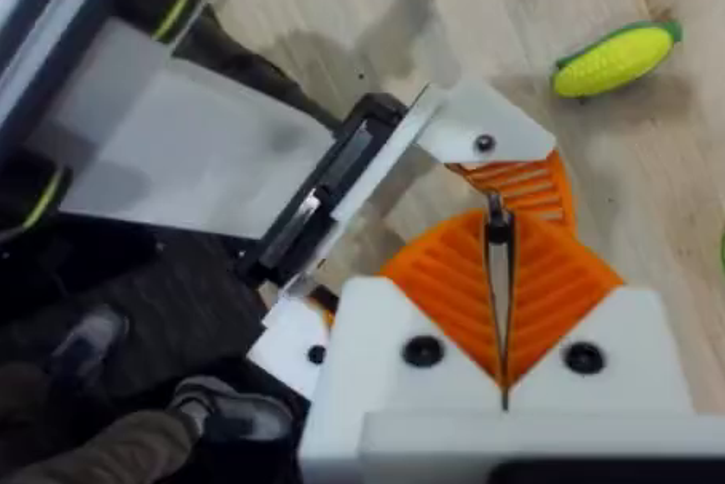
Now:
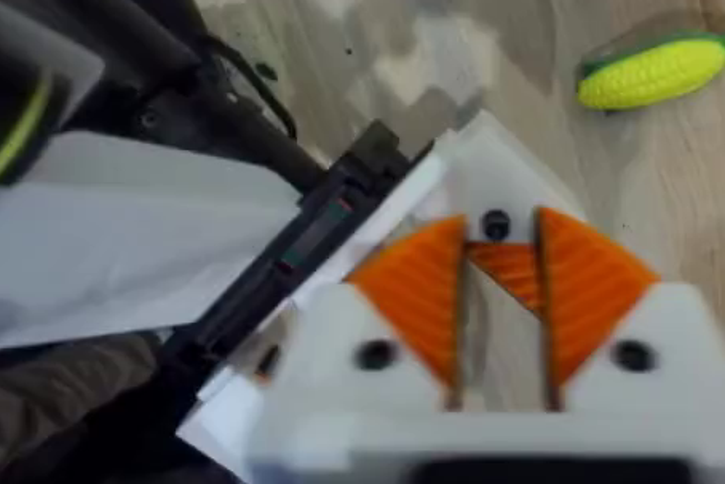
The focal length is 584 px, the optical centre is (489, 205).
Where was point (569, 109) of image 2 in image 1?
[549, 104]
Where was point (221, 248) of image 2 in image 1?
[280, 165]
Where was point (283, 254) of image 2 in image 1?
[325, 174]
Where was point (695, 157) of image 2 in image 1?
[662, 132]
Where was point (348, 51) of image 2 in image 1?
[361, 76]
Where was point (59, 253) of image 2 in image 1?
[179, 139]
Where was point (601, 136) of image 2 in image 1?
[579, 123]
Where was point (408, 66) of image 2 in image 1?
[409, 83]
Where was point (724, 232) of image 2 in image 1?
[698, 196]
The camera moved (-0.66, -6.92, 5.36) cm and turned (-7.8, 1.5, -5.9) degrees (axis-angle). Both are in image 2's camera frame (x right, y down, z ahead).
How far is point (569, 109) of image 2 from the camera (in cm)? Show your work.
Match in image 1: (549, 104)
Lens distortion: small
Corrected for the turn = (549, 104) rotated by (7.8, -1.5, 5.9) degrees = (550, 26)
Shift in y = 26 - 109 = -83 px
Pixels from centre = 26 - 205 = -179 px
Depth = (focal length * move down - pixels from centre * move ahead) / shift = (584 * (-6.92) - (-179) * 5.36) / (-83) = (-4041.28 - (-959.44)) / (-83) = -3081.84 / (-83) = 37.1 cm
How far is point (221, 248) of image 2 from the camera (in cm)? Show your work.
Match in image 1: (280, 165)
Lens distortion: small
Corrected for the turn = (280, 165) rotated by (7.8, -1.5, 5.9) degrees = (267, 60)
Shift in y = 60 - 248 = -188 px
Pixels from centre = 60 - 205 = -145 px
Depth = (focal length * move down - pixels from centre * move ahead) / shift = (584 * (-6.92) - (-145) * 5.36) / (-188) = (-4041.28 - (-777.2)) / (-188) = -3264.08 / (-188) = 17.4 cm
